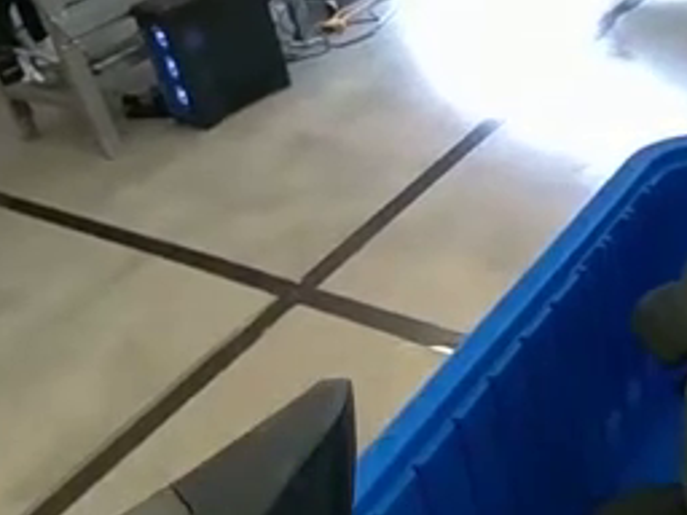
The picture puts pixel (x=315, y=38) at a depth of 13 feet.
distance from pixel (x=162, y=296) to pixel (x=315, y=38) is roughly 6 feet
The distance between the camera and pixel (x=296, y=352) comes out to 7 feet.
The z-distance from the camera to pixel (x=446, y=325) is 7 feet.
